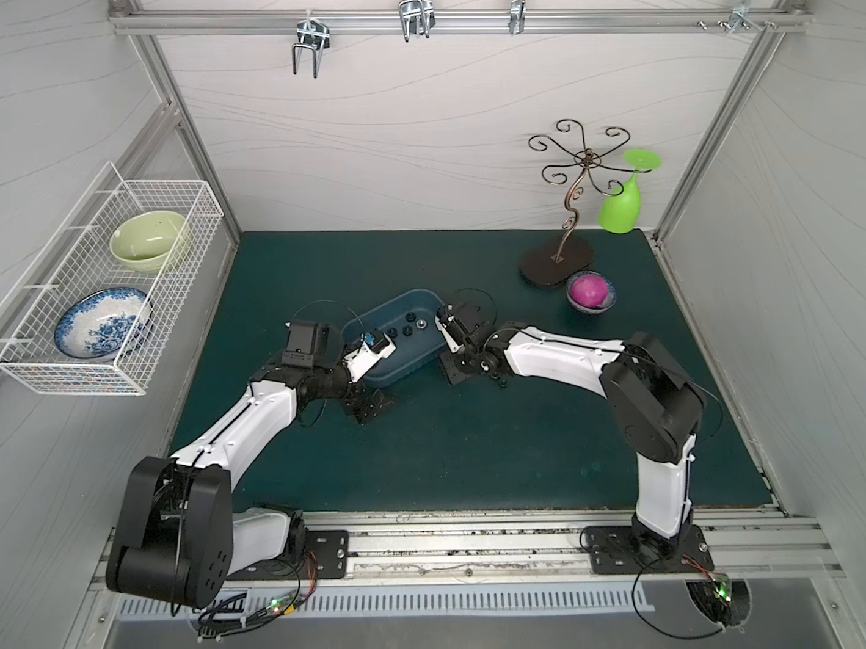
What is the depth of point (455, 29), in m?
0.80
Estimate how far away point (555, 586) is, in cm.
74.3
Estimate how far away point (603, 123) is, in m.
1.00
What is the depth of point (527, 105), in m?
0.97
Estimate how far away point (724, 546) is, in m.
0.77
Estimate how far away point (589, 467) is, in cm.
84.2
